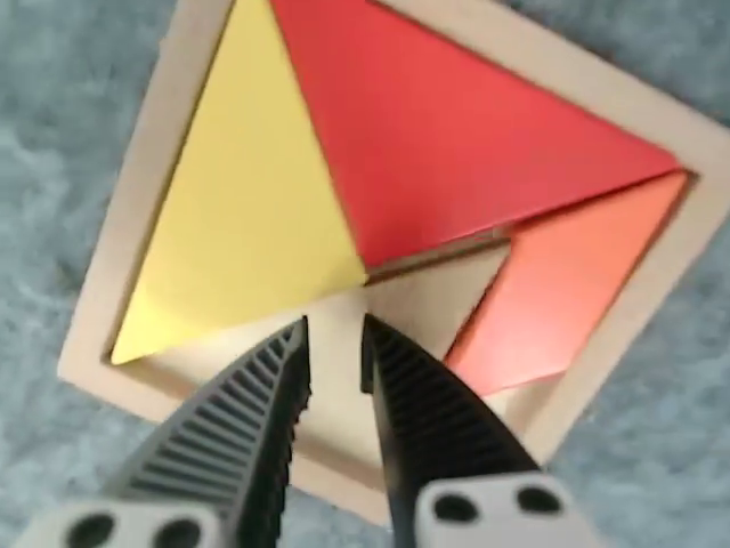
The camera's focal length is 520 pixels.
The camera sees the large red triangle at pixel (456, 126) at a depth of 4.0 inches.
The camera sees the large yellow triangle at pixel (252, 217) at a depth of 4.4 inches.
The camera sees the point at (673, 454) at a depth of 5.1 inches.
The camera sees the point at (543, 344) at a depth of 4.5 inches.
